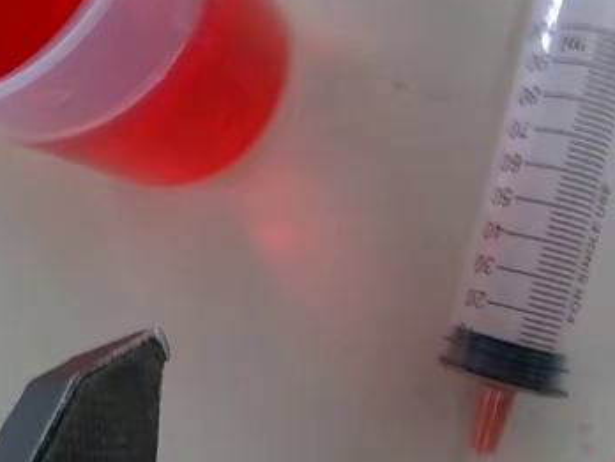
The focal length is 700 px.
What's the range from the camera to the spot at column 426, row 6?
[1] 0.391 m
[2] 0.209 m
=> 2
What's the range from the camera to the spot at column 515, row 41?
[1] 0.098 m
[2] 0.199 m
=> 2
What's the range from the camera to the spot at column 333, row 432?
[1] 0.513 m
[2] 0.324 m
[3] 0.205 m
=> 3
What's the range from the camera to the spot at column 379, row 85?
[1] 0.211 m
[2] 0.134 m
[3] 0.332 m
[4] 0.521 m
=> 1
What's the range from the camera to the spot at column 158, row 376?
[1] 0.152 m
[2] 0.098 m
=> 2
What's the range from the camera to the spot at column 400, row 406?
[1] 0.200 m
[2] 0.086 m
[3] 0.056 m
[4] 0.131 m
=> 1
